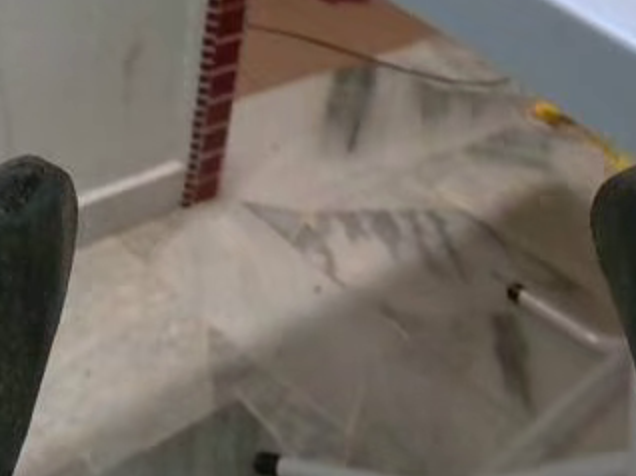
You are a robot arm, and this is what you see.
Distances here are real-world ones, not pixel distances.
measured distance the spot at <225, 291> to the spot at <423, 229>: 34.1 centimetres
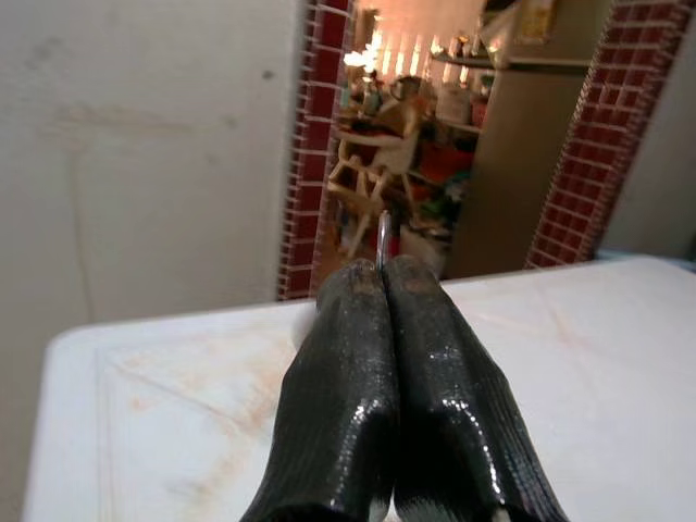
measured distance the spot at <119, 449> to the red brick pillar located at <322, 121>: 56.9 centimetres
